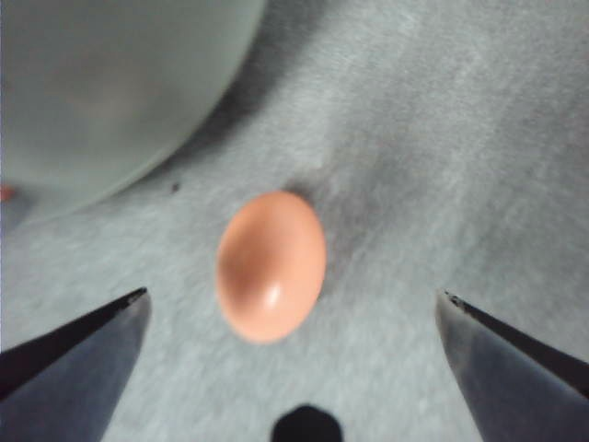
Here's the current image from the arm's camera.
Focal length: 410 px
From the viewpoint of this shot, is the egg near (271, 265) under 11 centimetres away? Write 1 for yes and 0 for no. 0
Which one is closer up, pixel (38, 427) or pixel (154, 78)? Closer: pixel (38, 427)
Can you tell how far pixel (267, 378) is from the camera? Pixel (267, 378) sits about 18.7 centimetres away.
